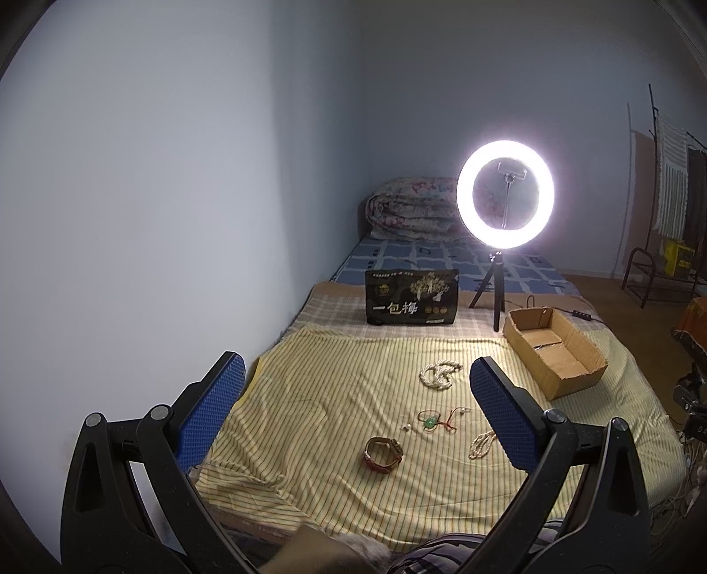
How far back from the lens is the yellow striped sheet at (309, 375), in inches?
Estimated at 20.3 in.
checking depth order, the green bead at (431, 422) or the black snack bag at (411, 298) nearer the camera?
Looks like the green bead.
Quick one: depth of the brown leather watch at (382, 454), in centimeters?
The brown leather watch at (382, 454) sits about 35.8 cm away.
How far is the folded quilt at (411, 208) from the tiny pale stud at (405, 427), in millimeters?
The distance is about 1151 mm.
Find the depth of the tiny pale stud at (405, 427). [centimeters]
40.0 cm or so.
